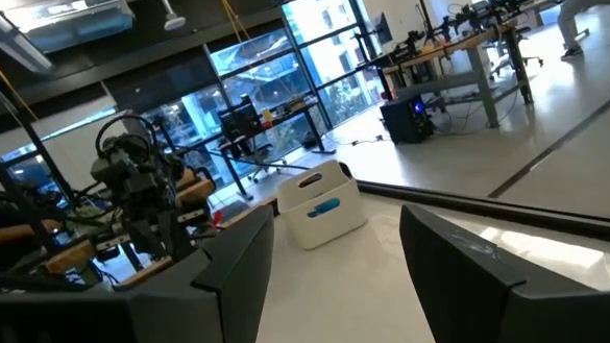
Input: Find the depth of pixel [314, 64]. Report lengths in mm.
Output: 4556 mm
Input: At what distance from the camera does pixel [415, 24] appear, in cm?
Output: 383.5 cm
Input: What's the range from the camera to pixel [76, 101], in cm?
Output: 376.7 cm
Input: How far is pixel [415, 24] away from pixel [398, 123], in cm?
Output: 123.6 cm
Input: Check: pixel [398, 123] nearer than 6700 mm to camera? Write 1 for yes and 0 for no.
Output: 1
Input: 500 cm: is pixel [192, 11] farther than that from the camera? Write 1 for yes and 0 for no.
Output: 0
